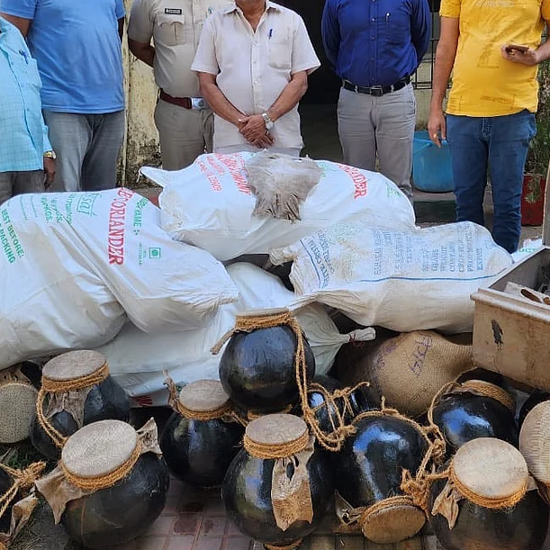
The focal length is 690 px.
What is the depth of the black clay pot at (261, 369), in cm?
227.5
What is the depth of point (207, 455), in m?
2.354
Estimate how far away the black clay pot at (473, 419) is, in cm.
224.8
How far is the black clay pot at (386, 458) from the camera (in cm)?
216.6
